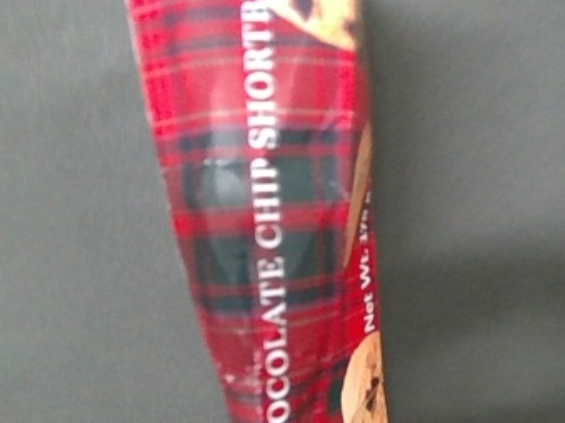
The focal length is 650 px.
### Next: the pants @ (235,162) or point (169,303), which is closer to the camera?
Not in this picture.

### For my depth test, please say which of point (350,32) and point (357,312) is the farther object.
point (357,312)

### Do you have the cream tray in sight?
Nope.

